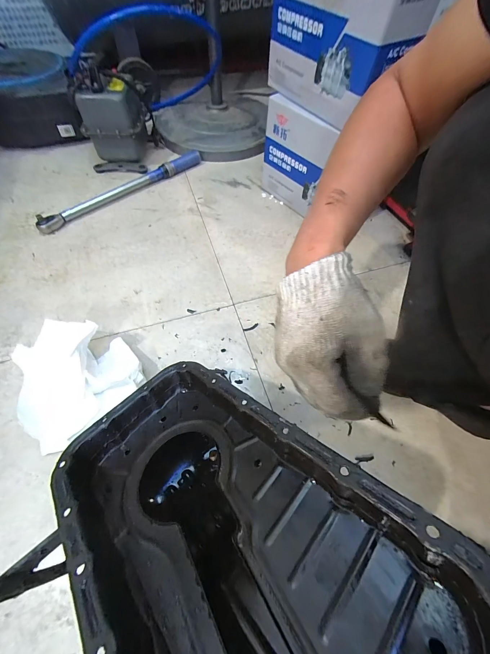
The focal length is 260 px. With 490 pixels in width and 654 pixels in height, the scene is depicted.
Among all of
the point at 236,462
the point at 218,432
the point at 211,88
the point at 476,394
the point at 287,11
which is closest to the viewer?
the point at 236,462

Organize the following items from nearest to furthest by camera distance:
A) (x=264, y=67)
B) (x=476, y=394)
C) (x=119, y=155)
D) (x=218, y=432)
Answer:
1. (x=218, y=432)
2. (x=476, y=394)
3. (x=119, y=155)
4. (x=264, y=67)

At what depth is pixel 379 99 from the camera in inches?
10.19

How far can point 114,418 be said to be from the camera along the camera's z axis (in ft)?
1.116

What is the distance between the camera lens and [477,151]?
0.189m

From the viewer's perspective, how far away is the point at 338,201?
0.232 meters

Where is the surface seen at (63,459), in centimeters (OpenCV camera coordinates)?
(-21.2, 15.5, 30.7)

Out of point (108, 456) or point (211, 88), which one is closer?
point (108, 456)

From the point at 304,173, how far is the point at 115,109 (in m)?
0.507

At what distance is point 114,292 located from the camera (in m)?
0.581

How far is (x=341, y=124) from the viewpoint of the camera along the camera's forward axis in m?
0.532

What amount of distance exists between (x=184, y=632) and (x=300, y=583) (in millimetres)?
91

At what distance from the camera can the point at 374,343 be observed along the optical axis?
7.52 inches

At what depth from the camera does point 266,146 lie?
0.692 m

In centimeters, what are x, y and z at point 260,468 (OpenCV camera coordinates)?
(1.6, 14.2, 26.4)

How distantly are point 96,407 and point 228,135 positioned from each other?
35.04 inches

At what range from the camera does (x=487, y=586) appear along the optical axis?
0.143 metres

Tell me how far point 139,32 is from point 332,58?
0.807 m

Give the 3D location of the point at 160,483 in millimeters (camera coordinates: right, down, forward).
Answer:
(-127, 235, 396)

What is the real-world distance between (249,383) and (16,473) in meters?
0.388

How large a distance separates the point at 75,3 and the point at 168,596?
1393 millimetres

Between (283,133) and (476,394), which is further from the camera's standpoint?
(283,133)

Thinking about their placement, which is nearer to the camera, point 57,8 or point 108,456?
point 108,456
